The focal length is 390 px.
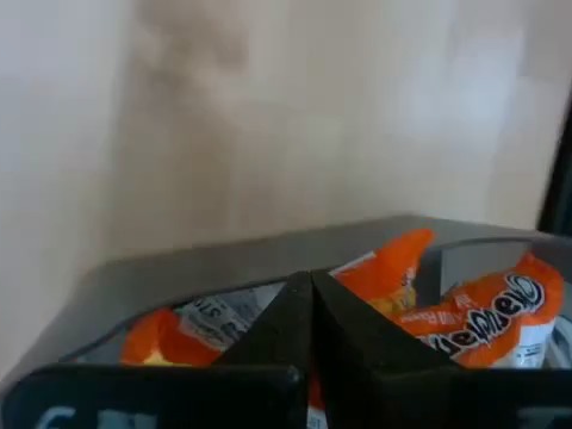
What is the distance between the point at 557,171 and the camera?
23.9cm

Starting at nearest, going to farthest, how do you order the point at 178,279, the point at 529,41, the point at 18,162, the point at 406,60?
the point at 18,162
the point at 178,279
the point at 406,60
the point at 529,41

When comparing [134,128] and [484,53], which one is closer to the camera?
[134,128]

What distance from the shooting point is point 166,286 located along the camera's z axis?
15.9 cm

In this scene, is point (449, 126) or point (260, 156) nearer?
point (260, 156)

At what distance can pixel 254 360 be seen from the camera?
0.195 feet

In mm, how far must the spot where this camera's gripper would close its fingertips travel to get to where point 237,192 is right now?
68

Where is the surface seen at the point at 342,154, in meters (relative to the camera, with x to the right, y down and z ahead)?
(0.026, -0.028, 0.180)

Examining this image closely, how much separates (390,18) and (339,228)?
9.8 centimetres

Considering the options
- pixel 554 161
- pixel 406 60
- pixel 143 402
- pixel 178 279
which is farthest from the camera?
pixel 554 161

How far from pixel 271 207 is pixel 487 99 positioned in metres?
0.13

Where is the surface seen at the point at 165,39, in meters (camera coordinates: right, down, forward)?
(-0.045, -0.065, 0.142)

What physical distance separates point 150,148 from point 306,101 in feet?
0.23

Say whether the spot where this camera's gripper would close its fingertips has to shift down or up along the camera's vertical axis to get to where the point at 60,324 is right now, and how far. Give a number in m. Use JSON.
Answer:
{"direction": "down", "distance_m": 0.023}

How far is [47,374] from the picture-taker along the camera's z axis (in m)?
0.03

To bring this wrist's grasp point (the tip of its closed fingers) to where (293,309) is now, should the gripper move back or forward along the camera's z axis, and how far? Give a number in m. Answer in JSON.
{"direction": "back", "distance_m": 0.030}

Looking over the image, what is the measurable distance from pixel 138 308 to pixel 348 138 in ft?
0.39

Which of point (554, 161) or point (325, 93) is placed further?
point (554, 161)

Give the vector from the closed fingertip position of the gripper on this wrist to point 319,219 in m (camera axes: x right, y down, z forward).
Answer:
(0.010, -0.018, 0.072)

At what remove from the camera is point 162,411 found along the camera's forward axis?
0.04 metres

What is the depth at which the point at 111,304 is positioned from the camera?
5.99 inches

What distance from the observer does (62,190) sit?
138 mm

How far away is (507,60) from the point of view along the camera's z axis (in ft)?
0.68

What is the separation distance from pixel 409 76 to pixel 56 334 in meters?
0.19

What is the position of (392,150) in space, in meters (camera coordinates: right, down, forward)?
(0.052, -0.031, 0.191)

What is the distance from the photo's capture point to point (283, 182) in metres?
0.17
